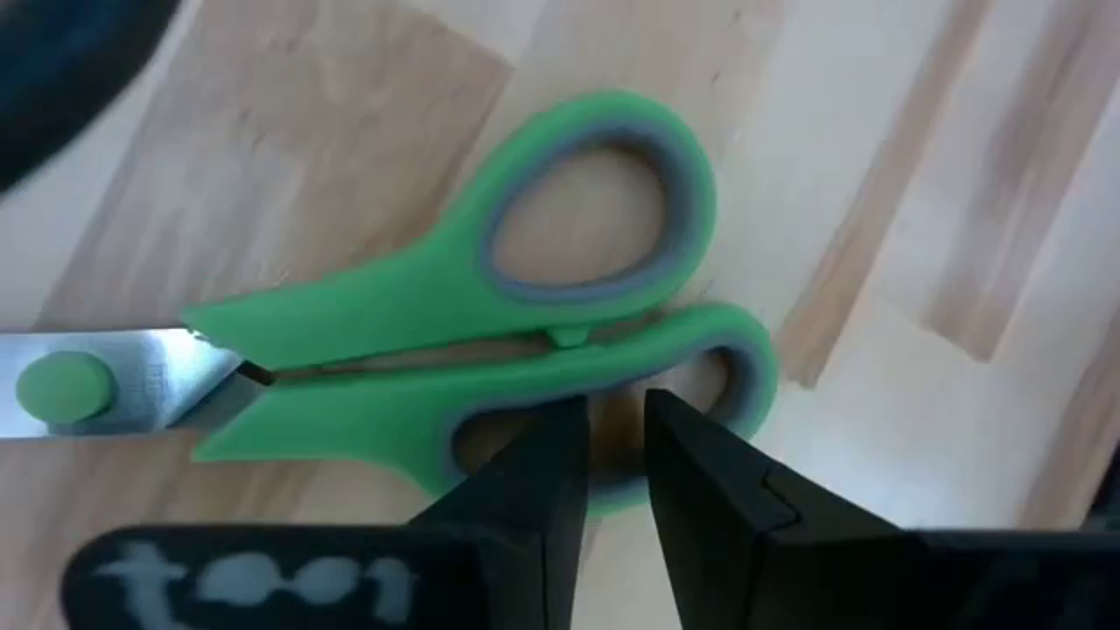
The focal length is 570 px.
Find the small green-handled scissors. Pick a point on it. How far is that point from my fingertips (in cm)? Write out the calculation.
Where the fingertips would meet: at (616, 419), depth ≈ 11.0 cm
Small green-handled scissors: at (422, 308), depth ≈ 8.4 cm
Ahead = object depth - fingertip depth = 8.4 - 11.0 = -2.6 cm
Right of the fingertips ≈ -3.1 cm
Down from the fingertips ≈ -2.1 cm
Straight-line distance = sqrt(ahead^2 + right^2 + down^2) = sqrt((-2.6)^2 + (-3.1)^2 + (-2.1)^2) = 4.6 cm
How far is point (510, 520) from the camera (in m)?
0.06
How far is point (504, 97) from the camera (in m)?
0.08
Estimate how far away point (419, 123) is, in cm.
7.8
